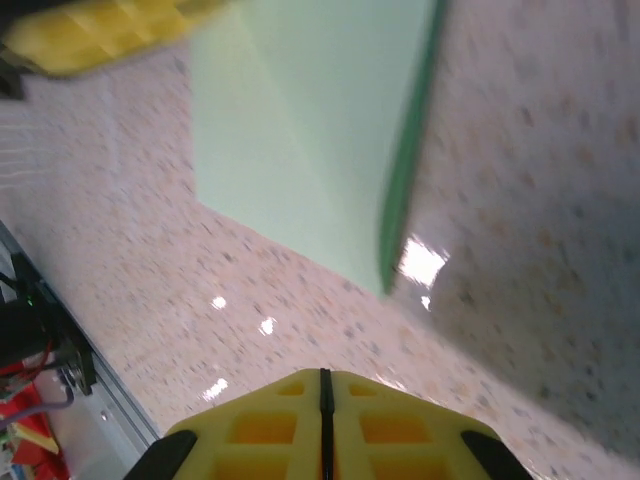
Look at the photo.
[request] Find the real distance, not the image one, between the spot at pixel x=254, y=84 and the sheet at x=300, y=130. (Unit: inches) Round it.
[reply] It comes to 1 in.
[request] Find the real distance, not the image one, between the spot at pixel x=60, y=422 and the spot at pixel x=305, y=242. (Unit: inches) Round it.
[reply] It comes to 28 in.
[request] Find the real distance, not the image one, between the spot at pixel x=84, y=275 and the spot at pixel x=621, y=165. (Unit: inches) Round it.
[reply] It comes to 14 in.
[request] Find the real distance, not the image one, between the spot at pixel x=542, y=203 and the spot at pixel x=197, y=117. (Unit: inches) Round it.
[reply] It comes to 5 in.
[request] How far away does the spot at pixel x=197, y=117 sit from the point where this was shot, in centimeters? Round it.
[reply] Depth: 15 cm.
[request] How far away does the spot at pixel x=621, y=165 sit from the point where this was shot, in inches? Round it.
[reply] 3 in.
